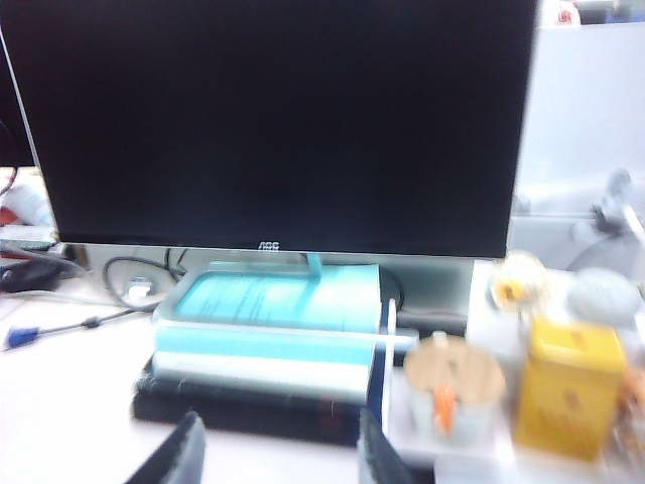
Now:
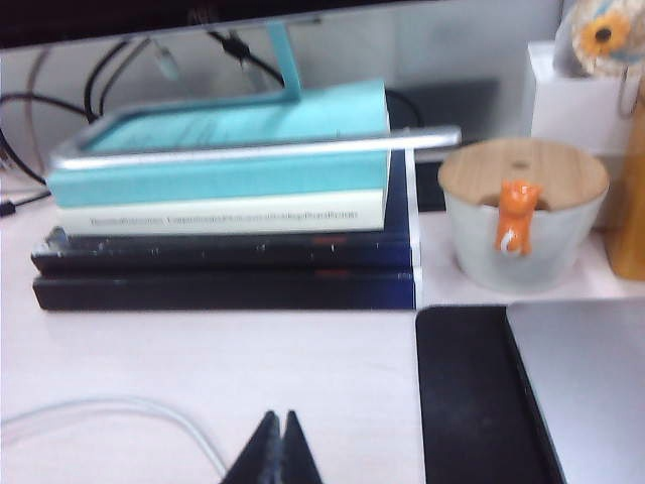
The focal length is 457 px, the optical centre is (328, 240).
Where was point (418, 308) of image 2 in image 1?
hidden
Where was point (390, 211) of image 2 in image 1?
[372, 379]
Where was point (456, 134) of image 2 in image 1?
[416, 337]
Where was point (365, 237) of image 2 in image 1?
[354, 398]
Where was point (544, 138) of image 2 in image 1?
[473, 342]
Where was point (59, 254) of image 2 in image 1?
[154, 385]
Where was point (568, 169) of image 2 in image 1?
[481, 372]
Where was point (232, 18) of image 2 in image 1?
[286, 249]
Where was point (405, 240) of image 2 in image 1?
[379, 404]
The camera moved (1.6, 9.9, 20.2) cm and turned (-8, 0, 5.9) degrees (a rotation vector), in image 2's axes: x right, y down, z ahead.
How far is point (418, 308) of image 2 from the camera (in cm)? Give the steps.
Same point in image 1: hidden, so can't triangulate
Estimated depth ≈ 32.0 cm
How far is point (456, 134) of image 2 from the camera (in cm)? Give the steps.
Same point in image 1: (416, 337)
Lens distortion: small
Corrected for the turn = (416, 337) rotated by (8, 0, -5.9) degrees = (420, 263)
Disparity in y = 263 - 134 = 129 px
Pixels from centre = 263 - 240 = 23 px
Depth = (focal length * move down - pixels from centre * move ahead) / disparity = (457 * 9.9 - 23 * 20.2) / 129 = (4524.3 - 464.6) / 129 = 4059.7 / 129 = 31.5 cm
